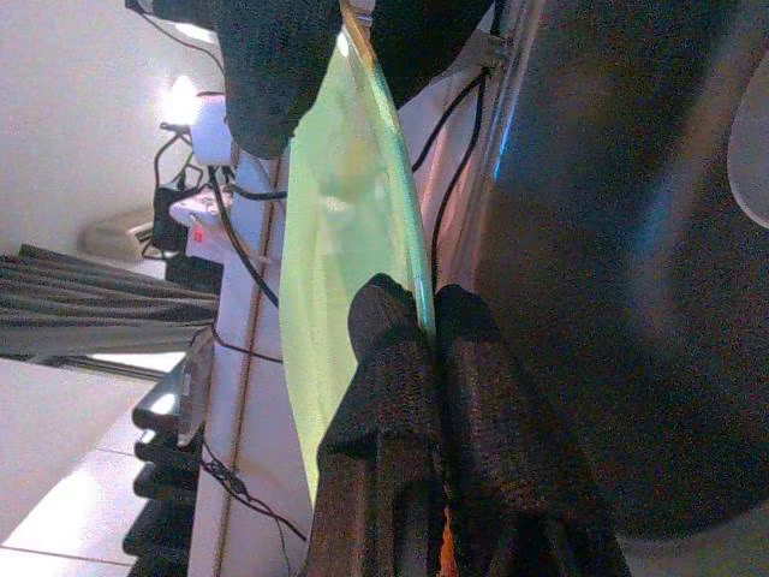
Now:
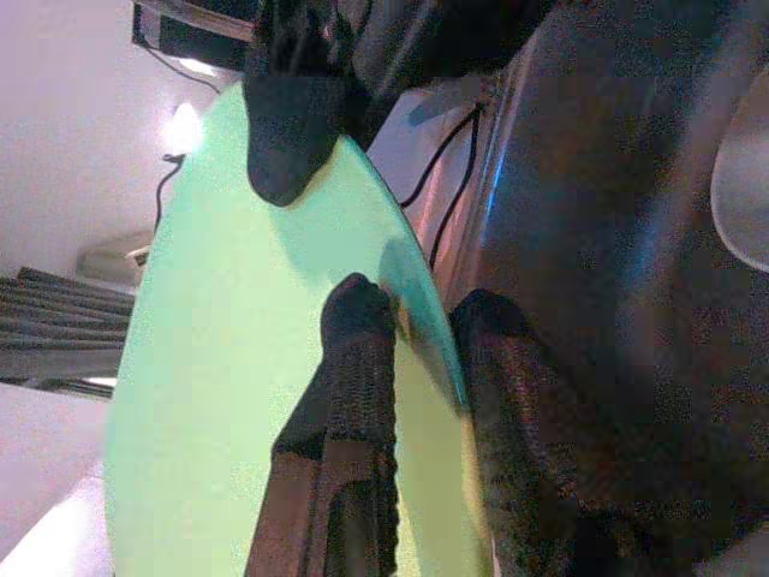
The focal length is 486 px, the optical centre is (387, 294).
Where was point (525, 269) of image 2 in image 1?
[533, 239]
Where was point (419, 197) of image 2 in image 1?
[423, 168]
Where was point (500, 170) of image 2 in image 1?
[507, 134]
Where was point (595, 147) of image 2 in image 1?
[607, 109]
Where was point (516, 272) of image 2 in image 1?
[523, 241]
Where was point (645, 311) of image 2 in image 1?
[657, 282]
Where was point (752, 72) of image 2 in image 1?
out of view
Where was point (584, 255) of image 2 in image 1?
[594, 224]
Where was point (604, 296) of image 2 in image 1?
[615, 266]
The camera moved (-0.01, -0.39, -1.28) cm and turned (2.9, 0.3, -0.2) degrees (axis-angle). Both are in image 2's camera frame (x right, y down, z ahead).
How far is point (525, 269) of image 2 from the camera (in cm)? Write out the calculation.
Match in image 1: (533, 239)
Lens distortion: small
Corrected for the turn = (533, 239) rotated by (-2.9, -0.3, 0.2) degrees = (530, 264)
Parallax in x = 530 - 525 = 5 px, too small to triangulate
Estimated depth ≈ 41.6 cm
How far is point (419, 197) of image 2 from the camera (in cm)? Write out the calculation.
Match in image 1: (423, 168)
Lens distortion: small
Corrected for the turn = (423, 168) rotated by (-2.9, -0.3, 0.2) degrees = (420, 194)
Parallax in y = 194 - 197 = -3 px, too small to triangulate
Estimated depth ≈ 49.5 cm
